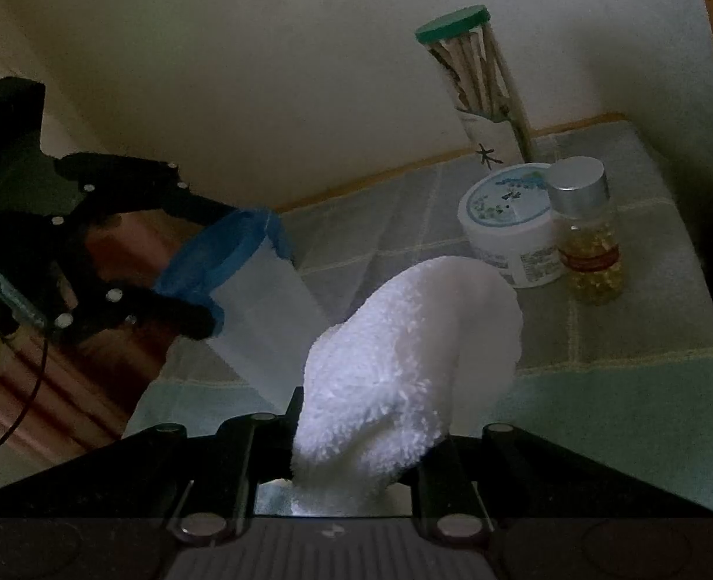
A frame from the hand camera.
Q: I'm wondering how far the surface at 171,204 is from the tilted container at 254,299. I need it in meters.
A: Straight line: 0.09 meters.
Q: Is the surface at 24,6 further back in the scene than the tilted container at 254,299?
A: Yep.
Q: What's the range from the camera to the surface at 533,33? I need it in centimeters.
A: It's about 40 centimeters away.
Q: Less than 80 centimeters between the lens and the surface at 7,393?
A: Yep.
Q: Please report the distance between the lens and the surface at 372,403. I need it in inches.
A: Roughly 3 inches.
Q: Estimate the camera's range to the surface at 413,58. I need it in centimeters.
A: The surface at 413,58 sits about 46 centimeters away.
